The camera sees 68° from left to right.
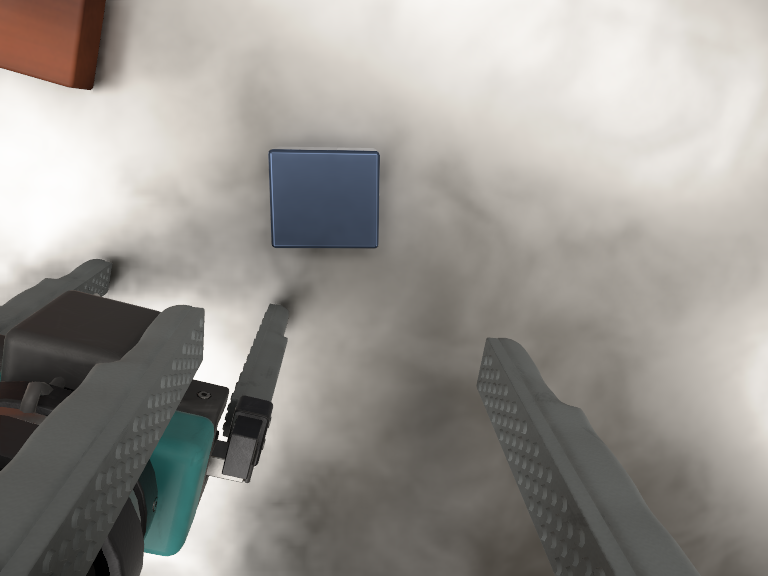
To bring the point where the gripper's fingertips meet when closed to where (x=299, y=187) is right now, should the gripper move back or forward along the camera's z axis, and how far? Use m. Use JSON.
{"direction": "forward", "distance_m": 0.090}

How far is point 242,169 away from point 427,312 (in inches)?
4.77

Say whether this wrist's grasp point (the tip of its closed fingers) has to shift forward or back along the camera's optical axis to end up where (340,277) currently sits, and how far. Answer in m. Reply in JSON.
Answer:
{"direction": "forward", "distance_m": 0.134}

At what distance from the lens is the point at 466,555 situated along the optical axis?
14.00 inches

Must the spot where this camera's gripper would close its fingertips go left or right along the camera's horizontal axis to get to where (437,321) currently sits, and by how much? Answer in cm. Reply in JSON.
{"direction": "right", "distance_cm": 4.0}

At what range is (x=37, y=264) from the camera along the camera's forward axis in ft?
0.948

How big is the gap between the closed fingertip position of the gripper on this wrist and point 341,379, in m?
0.154

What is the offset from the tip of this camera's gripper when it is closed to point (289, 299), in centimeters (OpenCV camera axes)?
(-3.9, -1.2, 13.5)

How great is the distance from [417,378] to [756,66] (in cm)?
23.5

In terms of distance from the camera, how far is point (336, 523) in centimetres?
34.3

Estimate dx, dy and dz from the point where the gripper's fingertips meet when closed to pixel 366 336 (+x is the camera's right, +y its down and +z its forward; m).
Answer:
(0.002, 0.009, 0.144)

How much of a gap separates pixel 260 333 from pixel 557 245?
0.161 m

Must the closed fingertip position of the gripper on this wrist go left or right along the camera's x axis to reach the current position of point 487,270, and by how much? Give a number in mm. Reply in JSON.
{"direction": "right", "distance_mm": 67}

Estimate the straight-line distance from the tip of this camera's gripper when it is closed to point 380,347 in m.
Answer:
0.147

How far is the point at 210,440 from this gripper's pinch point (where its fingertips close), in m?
0.049

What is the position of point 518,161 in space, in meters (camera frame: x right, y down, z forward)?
(0.068, -0.064, 0.290)

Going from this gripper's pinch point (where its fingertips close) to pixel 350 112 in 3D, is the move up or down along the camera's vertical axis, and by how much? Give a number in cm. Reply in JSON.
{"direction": "up", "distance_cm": 10.3}

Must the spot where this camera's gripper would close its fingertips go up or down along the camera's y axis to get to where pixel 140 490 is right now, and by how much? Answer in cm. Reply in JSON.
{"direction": "down", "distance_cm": 3.5}

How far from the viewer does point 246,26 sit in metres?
0.264

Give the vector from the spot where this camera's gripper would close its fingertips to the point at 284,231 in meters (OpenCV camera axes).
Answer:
(-0.035, -0.044, 0.095)
